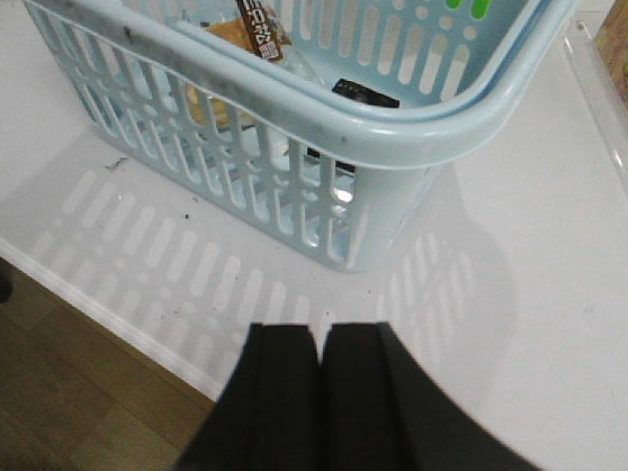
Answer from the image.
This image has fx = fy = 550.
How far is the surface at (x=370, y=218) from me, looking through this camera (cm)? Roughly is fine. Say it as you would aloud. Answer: thirty centimetres
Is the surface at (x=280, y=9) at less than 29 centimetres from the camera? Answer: no
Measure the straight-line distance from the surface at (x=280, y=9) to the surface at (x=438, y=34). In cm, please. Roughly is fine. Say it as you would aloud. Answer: fourteen centimetres
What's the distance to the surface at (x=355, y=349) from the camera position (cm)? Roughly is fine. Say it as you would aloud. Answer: ten centimetres
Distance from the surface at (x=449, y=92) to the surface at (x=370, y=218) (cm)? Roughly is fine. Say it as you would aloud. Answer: nineteen centimetres
